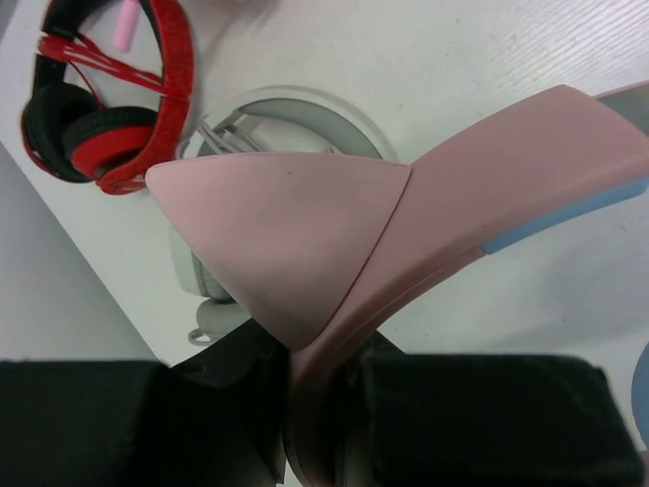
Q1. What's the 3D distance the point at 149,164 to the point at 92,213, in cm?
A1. 18.4 centimetres

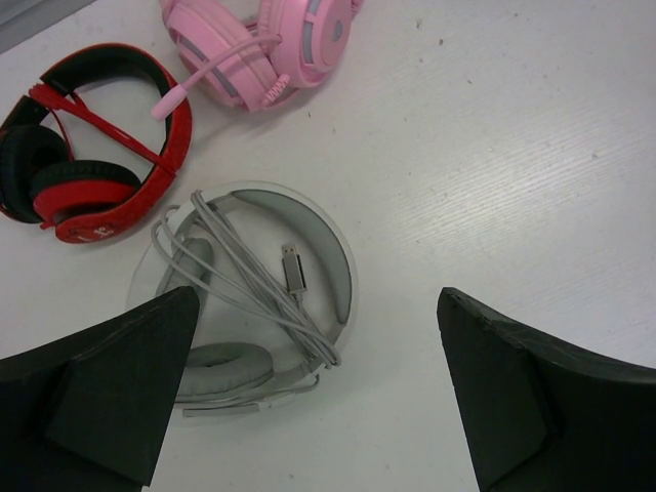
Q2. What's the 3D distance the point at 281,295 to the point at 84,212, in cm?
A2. 18.3 centimetres

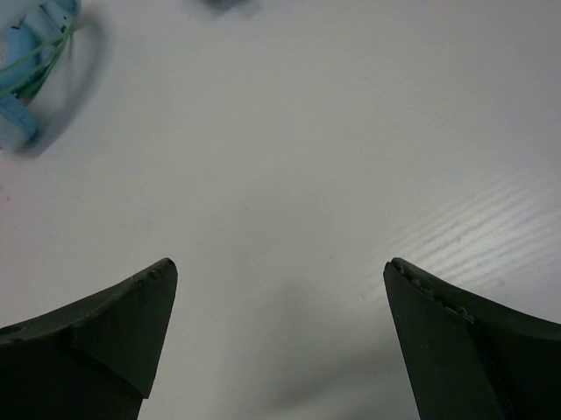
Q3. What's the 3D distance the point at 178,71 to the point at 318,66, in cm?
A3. 14.4 centimetres

